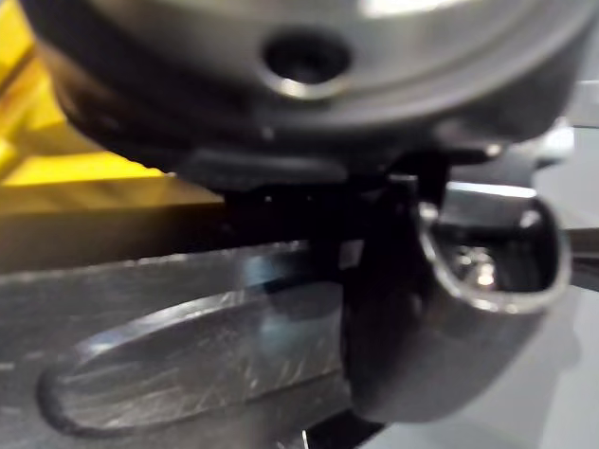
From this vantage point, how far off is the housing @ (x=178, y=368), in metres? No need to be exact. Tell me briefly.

The housing @ (x=178, y=368) lies at roughly 0.06 metres from the camera.

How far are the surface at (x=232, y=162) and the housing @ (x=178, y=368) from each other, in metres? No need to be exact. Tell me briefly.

A string stretched from the surface at (x=232, y=162) to the housing @ (x=178, y=368) would measure 0.05 metres.

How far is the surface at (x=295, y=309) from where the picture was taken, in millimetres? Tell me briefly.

In this image, the depth of the surface at (x=295, y=309) is roughly 76 millimetres.

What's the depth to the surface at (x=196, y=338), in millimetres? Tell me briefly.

The surface at (x=196, y=338) has a depth from the camera of 63 millimetres.

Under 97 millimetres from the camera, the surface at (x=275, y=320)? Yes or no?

Yes

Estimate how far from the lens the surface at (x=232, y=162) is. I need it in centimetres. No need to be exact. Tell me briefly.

The camera sees the surface at (x=232, y=162) at a depth of 5 centimetres.

